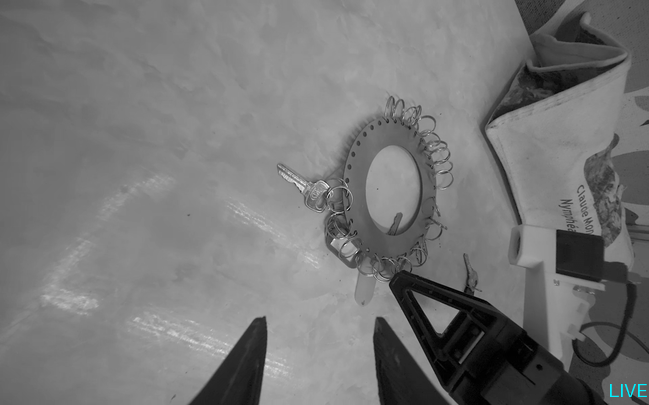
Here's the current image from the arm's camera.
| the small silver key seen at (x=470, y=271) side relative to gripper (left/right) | Right |
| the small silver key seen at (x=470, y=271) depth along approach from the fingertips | 7 inches |
